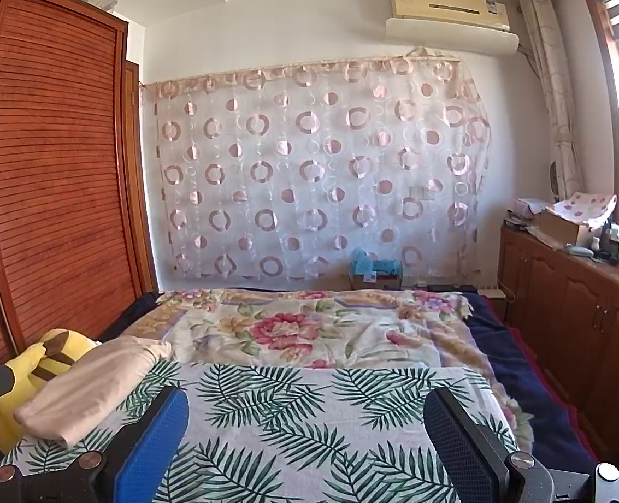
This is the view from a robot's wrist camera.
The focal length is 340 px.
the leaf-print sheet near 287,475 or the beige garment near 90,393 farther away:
the beige garment
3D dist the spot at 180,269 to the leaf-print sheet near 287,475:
214.4cm
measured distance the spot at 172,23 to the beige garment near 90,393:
251.8cm
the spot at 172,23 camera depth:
191.2cm
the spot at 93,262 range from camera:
104.5cm
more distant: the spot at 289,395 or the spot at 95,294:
the spot at 95,294
